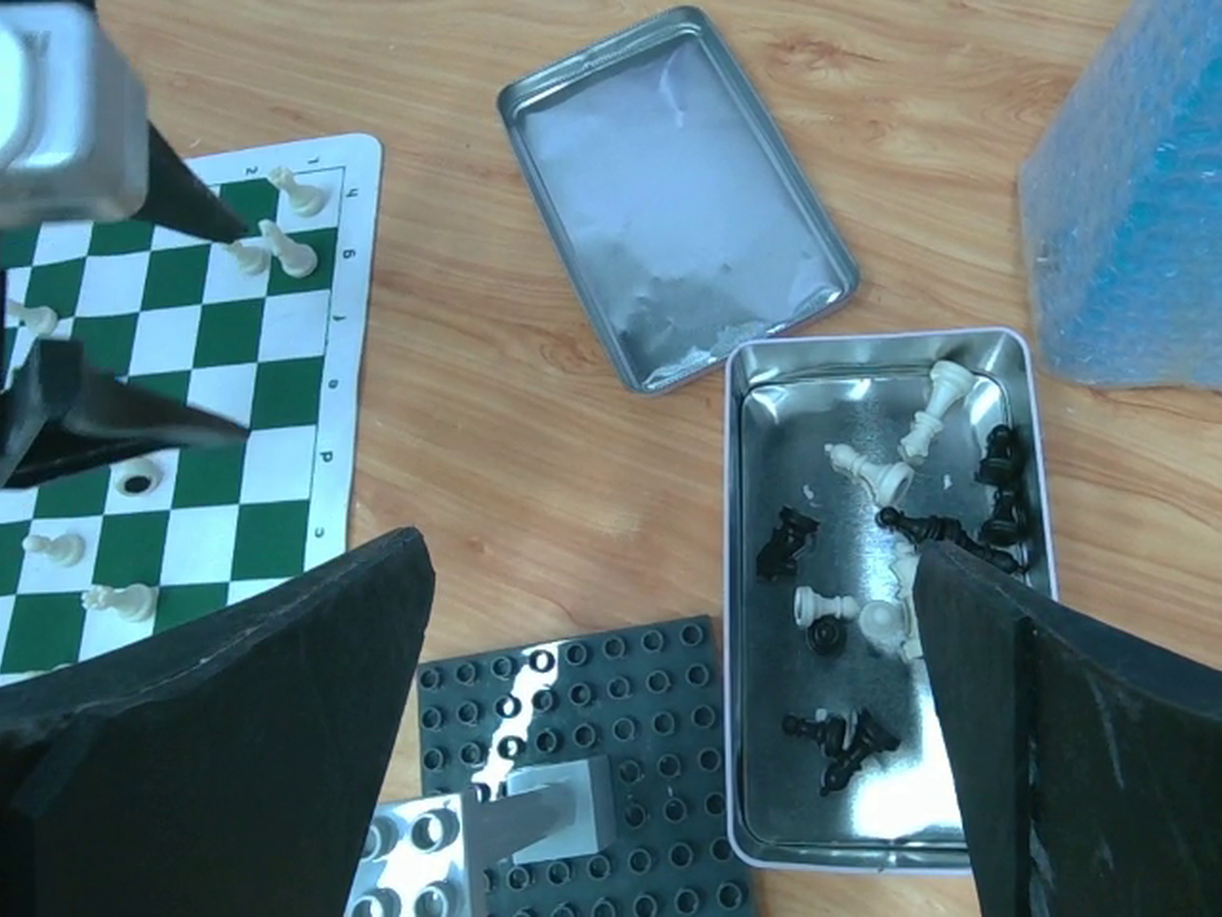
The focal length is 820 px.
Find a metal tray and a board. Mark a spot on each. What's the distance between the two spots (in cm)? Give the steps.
Metal tray: at (701, 247), depth ≈ 39.3 cm
Board: at (241, 342), depth ≈ 41.7 cm
Offset across the image ≈ 24.0 cm
Depth offset = 41.7 - 39.3 = 2.4 cm
Distance = √(offset across the image² + depth offset²) = √(24.0² + 2.4²) = 24.1 cm
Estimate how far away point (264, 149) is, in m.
0.454
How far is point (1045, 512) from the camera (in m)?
0.291
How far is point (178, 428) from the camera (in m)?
0.283
